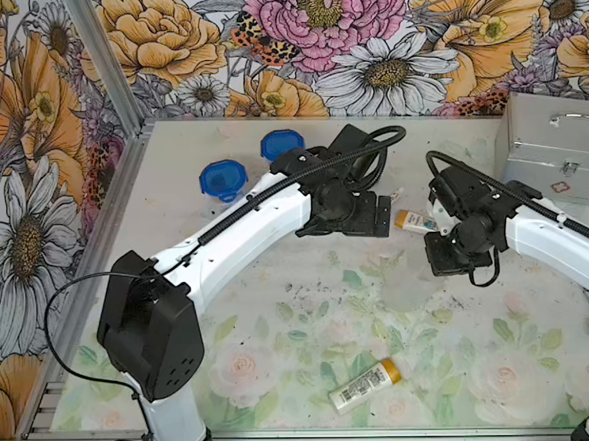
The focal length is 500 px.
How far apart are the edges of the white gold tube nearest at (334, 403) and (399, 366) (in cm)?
12.3
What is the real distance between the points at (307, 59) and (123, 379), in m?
0.803
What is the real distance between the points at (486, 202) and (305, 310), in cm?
44.4
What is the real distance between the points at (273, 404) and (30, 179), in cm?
57.6
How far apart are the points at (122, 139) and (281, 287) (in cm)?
60.0
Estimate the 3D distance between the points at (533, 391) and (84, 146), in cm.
99.3
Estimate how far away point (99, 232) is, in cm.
108.4
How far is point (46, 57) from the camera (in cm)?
92.1
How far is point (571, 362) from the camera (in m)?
0.862
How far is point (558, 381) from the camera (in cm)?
85.1
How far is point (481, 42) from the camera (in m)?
1.104
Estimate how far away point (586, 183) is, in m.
1.025
